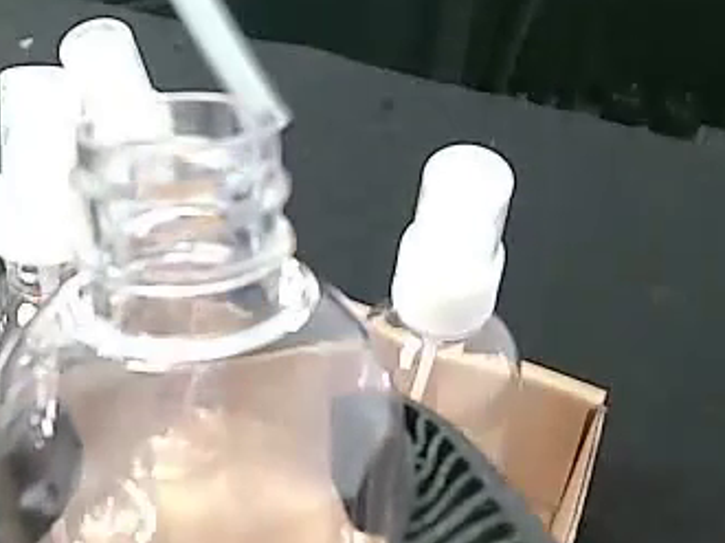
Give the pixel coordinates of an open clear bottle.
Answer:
(185,385)

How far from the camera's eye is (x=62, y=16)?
1.619 ft

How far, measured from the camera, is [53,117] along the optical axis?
0.21 meters

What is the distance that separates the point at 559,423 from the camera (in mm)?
297

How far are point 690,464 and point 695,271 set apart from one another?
0.09m

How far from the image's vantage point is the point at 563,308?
0.38 m

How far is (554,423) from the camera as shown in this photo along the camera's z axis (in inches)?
11.69

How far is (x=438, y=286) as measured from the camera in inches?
8.54

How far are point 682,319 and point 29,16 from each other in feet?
1.12

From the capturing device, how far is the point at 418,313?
0.22 meters

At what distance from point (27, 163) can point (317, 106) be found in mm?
249

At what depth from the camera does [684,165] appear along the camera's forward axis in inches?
17.20

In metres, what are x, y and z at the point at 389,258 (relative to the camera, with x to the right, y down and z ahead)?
(0.010, -0.005, 0.388)

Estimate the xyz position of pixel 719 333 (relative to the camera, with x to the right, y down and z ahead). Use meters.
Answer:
(0.125, 0.021, 0.372)

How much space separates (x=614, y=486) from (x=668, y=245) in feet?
0.39
